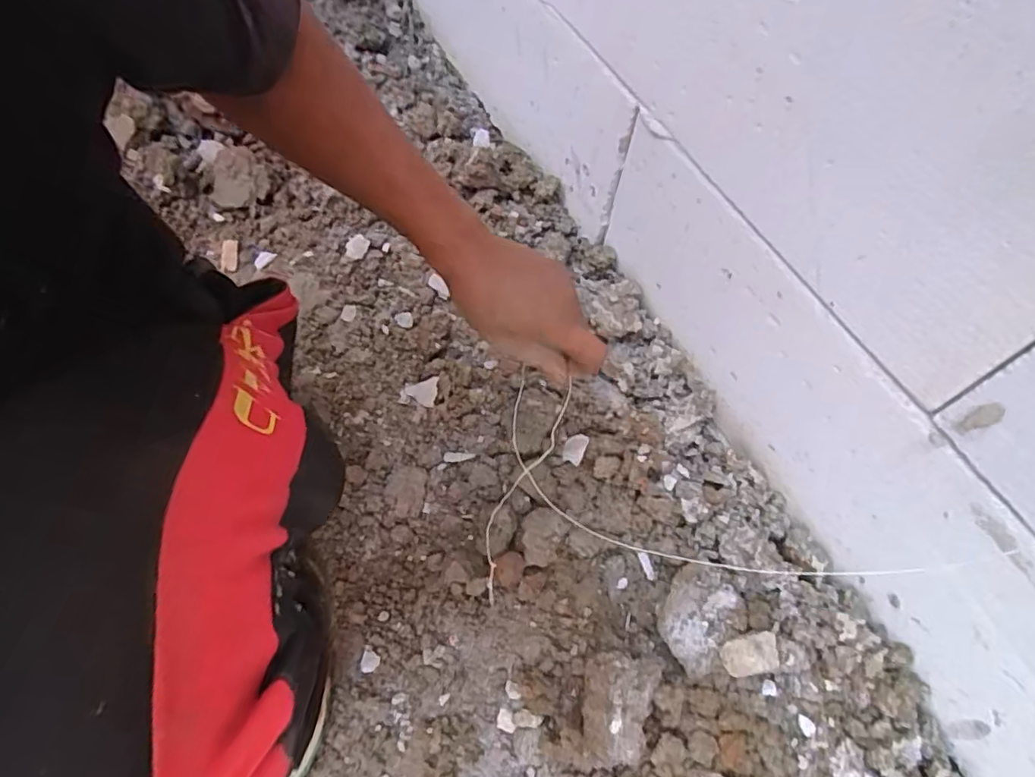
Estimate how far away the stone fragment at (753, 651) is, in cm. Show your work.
Edges: (720, 660), (778, 650)
Physical size ≈ 4.7 cm
Apparent size = √((778 − 720)² + (660 − 650)²) = 59 px
Focal length ≈ 590 px
Depth = focal length × physical size / apparent size = 590 × 4.7 / 59 = 47.0 cm
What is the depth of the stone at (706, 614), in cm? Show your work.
Edges: (727, 574), (671, 654)
Physical size ≈ 8.5 cm
Apparent size = √((727 − 671)² + (654 − 574)²) = 98 px
Depth = focal length × physical size / apparent size = 590 × 8.5 / 98 = 51.2 cm
